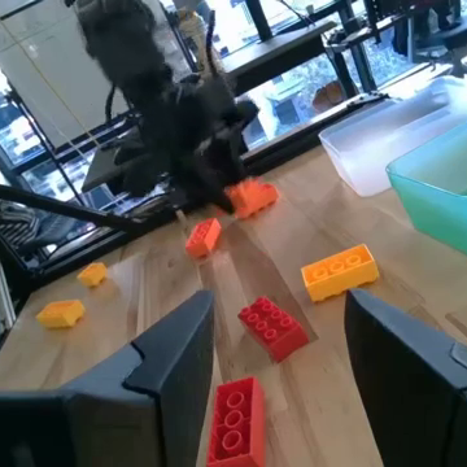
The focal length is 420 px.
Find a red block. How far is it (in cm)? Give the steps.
Location: (235, 441)
Edges: (213, 422), (263, 422)
Size in the image = 263 - 213 = 50 px
Physical size ≈ 3.5 cm
Depth = focal length · physical size / size in the image = 420 · 3.5 / 50 = 29.4 cm
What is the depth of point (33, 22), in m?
3.030
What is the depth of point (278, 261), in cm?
48.1
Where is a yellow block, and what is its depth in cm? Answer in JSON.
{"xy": [60, 315], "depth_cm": 55.7}
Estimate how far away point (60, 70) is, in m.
3.152
